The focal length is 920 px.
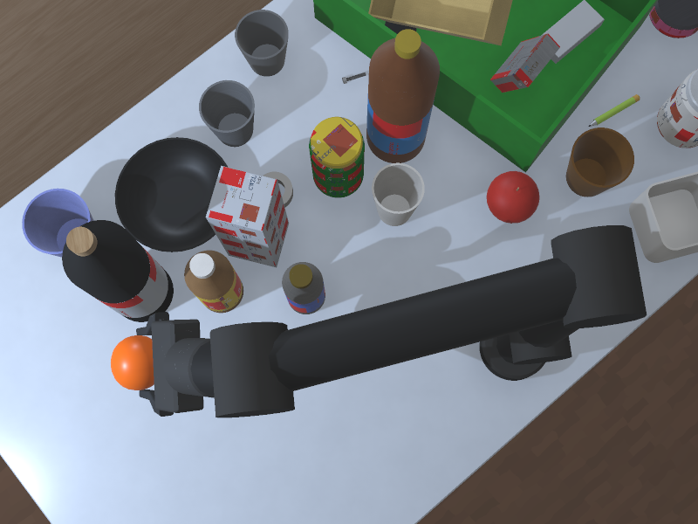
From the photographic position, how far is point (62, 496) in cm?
125.3

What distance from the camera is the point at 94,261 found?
103.8 cm

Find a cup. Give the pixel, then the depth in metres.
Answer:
[263, 41], 1.384 metres

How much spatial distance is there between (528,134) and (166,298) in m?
0.546

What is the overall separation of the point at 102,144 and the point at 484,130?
1.853 feet

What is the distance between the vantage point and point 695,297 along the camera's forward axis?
2083 millimetres

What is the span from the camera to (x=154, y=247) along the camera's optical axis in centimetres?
128.9

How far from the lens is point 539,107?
4.489 ft

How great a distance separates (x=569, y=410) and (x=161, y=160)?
3.718 ft

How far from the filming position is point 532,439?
79.37 inches

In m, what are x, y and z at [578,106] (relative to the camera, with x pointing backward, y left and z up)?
(-1.371, -0.343, 0.233)

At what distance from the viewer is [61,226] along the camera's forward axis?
133.1 cm

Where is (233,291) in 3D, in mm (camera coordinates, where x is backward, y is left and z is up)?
(-1230, 155, -39)

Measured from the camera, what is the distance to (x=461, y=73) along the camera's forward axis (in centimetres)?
138.1

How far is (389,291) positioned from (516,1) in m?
0.494

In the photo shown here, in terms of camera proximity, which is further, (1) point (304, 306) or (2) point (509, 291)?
(1) point (304, 306)

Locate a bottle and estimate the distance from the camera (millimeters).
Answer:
(116, 270), 1064 millimeters

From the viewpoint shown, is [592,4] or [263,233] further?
[592,4]
